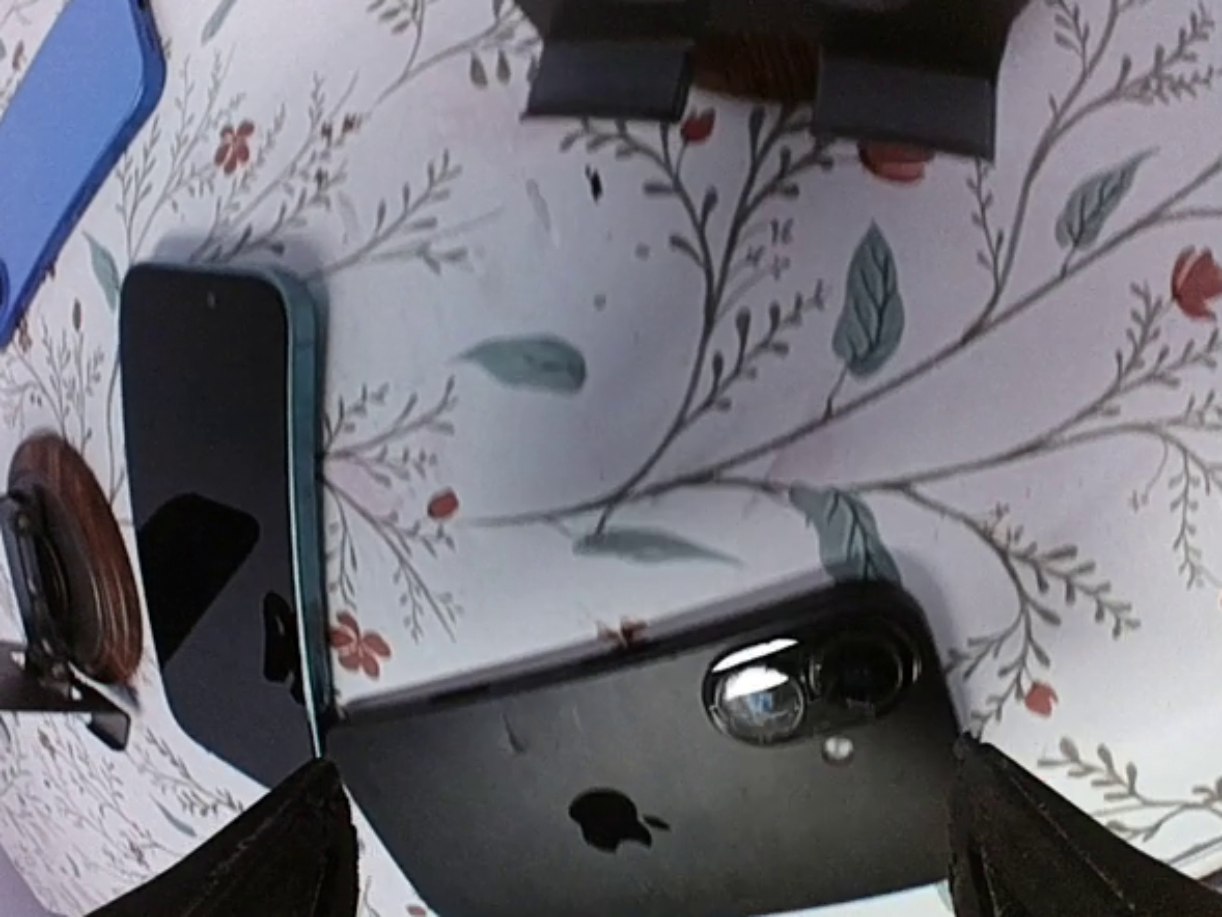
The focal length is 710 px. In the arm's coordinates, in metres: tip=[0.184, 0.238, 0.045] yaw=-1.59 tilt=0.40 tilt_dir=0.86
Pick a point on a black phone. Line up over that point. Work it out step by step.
Black phone: pixel (743, 766)
Spot straight below the gripper: (702, 696)
Error right in the picture ≈ 0.008 m
Error up in the picture ≈ -0.015 m
Picture right, in the arm's axes = (cos(yaw), sin(yaw)) = (cos(-1.59), sin(-1.59)) = (-0.019, -1.000)
Picture up, in the arm's axes = (-sin(yaw), cos(yaw)) = (1.000, -0.019)
Move = error right × picture right + error up × picture up = 0.008 × (-0.019, -1.000) + (-0.015) × (1.000, -0.019) = (-0.015, -0.008) m
New position = tip + move = (0.184, 0.238) + (-0.015, -0.008) = (0.169, 0.230) m
Distance to move = √((-0.015)² + (-0.008)²) = 0.017 m
Lined up already (within 0.02 m)? 0.017 < 0.02, so yes
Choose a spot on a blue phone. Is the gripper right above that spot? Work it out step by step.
Blue phone: pixel (92, 86)
Spot straight below the gripper: (702, 696)
Error right in the picture ≈ -0.174 m
Error up in the picture ≈ 0.147 m
Picture right, in the arm's axes = (cos(yaw), sin(yaw)) = (cos(-1.59), sin(-1.59)) = (-0.019, -1.000)
Picture up, in the arm's axes = (-sin(yaw), cos(yaw)) = (1.000, -0.019)
Move = error right × picture right + error up × picture up = -0.174 × (-0.019, -1.000) + 0.147 × (1.000, -0.019) = (0.150, 0.171) m
New position = tip + move = (0.184, 0.238) + (0.150, 0.171) = (0.334, 0.409) m
Distance to move = √(0.150² + 0.171²) = 0.227 m
Lined up (within 0.02 m)? 0.227 ≥ 0.02, so no
